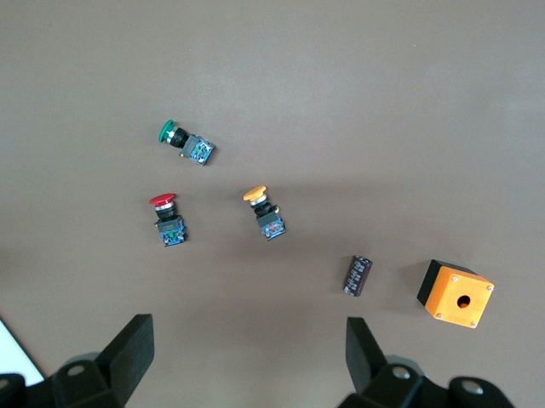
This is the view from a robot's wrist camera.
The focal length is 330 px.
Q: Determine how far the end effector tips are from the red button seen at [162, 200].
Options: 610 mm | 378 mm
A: 378 mm
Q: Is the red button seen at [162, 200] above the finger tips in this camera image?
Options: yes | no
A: yes
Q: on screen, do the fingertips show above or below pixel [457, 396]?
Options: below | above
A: above
